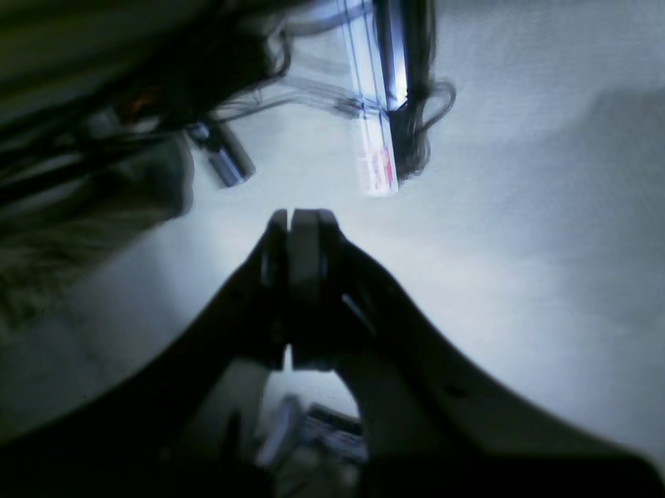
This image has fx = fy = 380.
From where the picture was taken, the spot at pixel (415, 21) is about 61.1 centimeters away.
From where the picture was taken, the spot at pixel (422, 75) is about 66.2 centimeters away.
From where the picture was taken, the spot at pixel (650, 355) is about 79.3 centimeters away.
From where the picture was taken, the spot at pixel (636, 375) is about 83.3 centimeters away.
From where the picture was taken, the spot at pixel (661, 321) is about 74.4 centimeters away.
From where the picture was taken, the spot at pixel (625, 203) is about 66.0 centimeters away.
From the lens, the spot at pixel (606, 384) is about 87.6 centimeters away.
